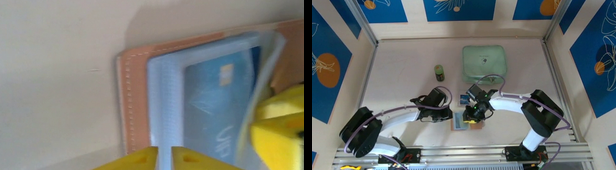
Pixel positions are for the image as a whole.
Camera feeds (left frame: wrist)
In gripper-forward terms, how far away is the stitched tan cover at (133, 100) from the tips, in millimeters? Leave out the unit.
25
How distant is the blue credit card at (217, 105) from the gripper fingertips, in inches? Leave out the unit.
1.7
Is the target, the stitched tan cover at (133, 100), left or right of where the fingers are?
left
